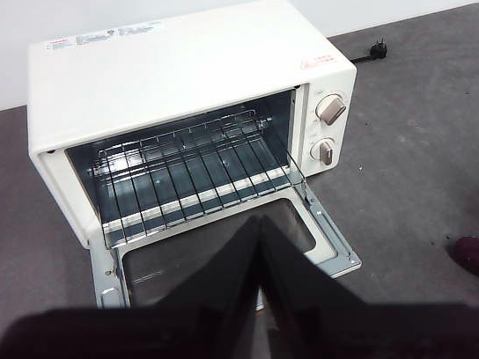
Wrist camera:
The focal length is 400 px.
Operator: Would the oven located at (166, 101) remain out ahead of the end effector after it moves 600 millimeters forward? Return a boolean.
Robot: false
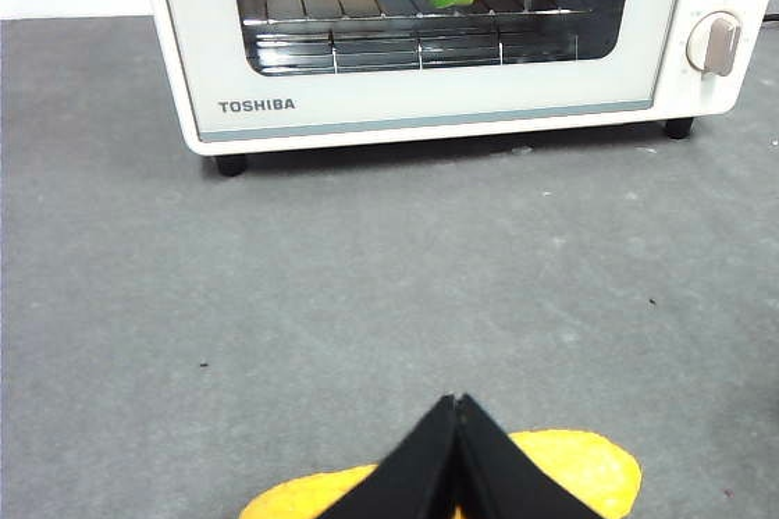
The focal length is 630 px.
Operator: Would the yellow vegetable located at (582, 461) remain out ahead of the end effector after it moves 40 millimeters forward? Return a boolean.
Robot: true
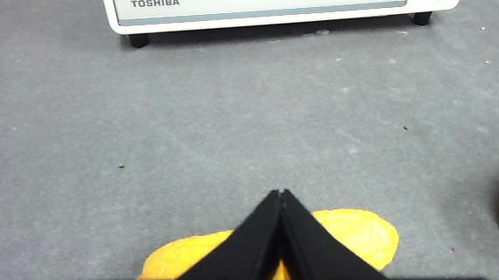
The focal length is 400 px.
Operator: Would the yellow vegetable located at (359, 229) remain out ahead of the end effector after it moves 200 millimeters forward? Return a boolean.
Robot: false
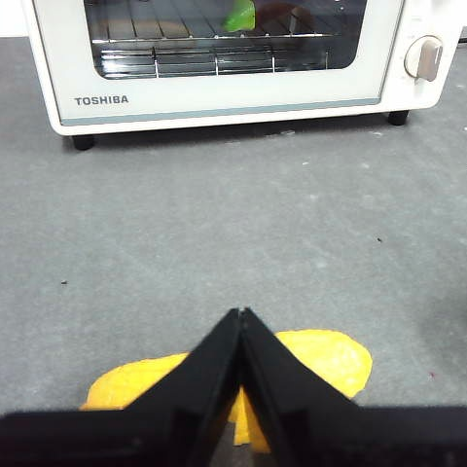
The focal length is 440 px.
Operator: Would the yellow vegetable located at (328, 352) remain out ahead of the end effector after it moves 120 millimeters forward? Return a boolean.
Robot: false
